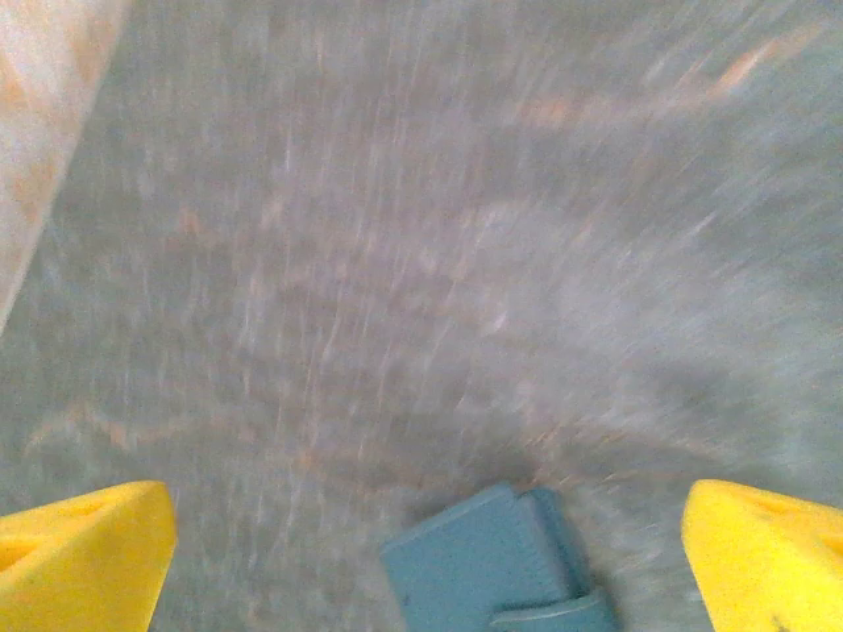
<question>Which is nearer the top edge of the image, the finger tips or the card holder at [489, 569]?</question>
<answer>The finger tips.</answer>
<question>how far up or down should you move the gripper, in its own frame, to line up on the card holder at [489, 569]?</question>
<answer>Down: 10.4cm.</answer>
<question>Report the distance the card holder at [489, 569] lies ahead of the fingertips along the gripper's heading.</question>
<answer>Roughly 6.6cm.</answer>
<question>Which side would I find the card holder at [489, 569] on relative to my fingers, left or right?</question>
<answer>Right.</answer>
